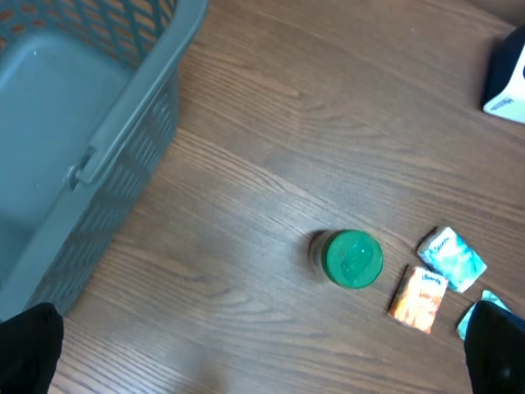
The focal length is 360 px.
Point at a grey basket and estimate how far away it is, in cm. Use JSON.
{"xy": [41, 102], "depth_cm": 46.7}
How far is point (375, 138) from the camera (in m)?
0.502
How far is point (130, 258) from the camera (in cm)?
45.8
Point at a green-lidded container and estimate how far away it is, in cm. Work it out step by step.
Position in the image: (345, 250)
Edge pixels: (345, 230), (345, 287)
Size in the image = 287 - 230 = 57 px
Actual size: about 6.3 cm
Distance from the camera = focal length * actual size / size in the image = 360 * 6.3 / 57 = 39.8 cm
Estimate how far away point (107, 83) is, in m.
0.477
